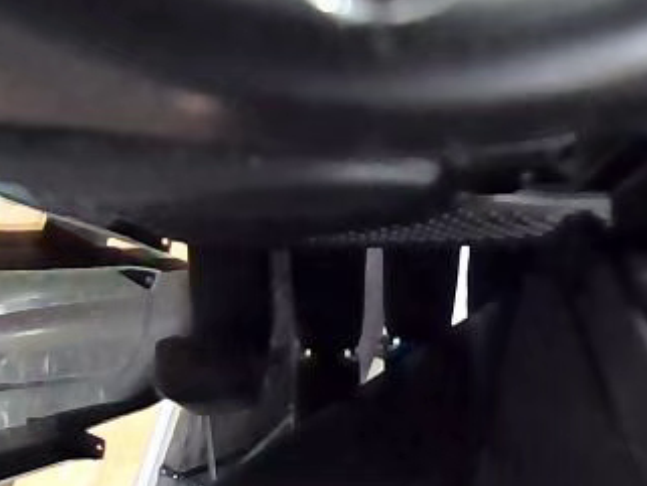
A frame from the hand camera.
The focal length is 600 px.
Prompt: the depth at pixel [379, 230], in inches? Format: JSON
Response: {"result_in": 2.6}

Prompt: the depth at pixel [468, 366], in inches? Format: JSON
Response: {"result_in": 3.2}

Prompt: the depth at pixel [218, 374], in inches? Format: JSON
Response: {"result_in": 4.3}

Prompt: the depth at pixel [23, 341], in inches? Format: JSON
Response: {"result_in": 13.8}

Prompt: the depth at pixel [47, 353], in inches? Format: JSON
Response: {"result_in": 14.6}

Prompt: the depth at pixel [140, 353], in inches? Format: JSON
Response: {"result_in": 17.8}

